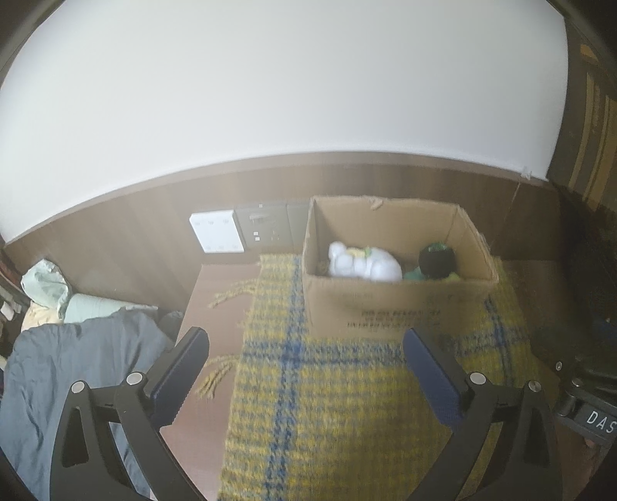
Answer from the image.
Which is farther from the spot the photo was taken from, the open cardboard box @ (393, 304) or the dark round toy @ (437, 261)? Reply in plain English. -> I'd go with the dark round toy.
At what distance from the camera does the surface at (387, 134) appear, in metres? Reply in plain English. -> It's 0.311 metres away.
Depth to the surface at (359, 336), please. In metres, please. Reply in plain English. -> Somewhere near 0.336 metres.
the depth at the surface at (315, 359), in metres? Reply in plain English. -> It's 0.335 metres away.
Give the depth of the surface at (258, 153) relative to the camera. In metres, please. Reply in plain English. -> Roughly 0.360 metres from the viewpoint.
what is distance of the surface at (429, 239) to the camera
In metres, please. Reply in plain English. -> Around 0.361 metres.
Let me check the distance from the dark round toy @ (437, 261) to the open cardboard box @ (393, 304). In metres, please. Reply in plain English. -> Best guess: 0.130 metres.
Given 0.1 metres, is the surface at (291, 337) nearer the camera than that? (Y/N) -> N
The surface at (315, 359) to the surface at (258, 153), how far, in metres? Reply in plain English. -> Roughly 0.342 metres in a straight line.
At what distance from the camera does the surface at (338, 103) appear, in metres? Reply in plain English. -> Approximately 0.292 metres.
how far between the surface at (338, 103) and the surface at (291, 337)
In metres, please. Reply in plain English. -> 0.367 metres
